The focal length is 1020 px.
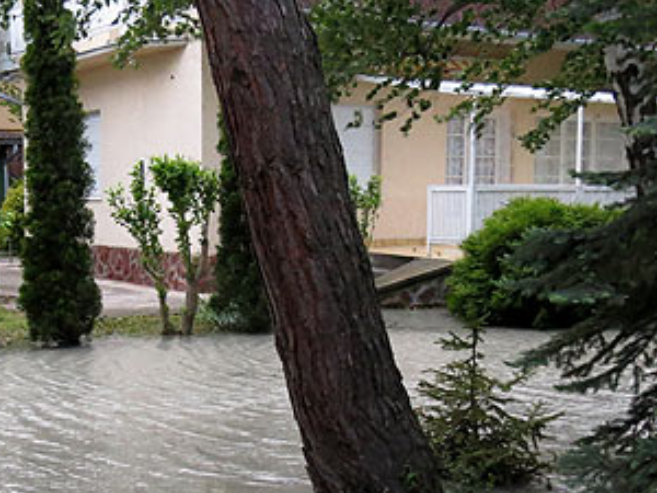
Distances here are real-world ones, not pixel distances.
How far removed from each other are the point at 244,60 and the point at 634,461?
2.00m

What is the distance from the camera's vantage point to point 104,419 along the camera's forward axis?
7138 millimetres

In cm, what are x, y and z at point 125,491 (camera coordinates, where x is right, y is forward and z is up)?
(-110, 539, -134)

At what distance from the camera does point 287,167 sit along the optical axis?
3.98 m

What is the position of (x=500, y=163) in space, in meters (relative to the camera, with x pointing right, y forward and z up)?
(3.02, 18.99, 1.46)

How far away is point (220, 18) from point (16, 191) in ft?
25.8

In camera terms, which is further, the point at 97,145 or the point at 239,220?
the point at 97,145

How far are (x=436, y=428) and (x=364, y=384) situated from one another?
127 centimetres

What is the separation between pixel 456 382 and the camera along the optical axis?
5296 millimetres

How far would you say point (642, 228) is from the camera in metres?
3.36

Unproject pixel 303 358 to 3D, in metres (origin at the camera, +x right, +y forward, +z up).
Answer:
(-0.10, 4.07, -0.45)

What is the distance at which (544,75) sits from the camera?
1770cm

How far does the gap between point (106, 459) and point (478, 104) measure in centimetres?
337

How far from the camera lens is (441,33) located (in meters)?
6.52

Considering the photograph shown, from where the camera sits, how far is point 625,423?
3666 mm

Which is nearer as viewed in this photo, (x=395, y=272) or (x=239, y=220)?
(x=239, y=220)

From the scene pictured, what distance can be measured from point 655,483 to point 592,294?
24.0 inches

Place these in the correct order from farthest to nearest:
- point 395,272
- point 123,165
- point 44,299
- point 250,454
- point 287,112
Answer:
point 123,165 > point 395,272 > point 44,299 > point 250,454 > point 287,112

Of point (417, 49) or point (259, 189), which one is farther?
point (417, 49)

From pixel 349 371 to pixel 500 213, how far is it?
8500 mm

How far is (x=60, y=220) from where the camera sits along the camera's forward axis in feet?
34.0

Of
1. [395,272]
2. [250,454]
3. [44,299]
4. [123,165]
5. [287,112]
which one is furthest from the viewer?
[123,165]

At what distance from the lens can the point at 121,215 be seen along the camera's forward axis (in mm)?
11155
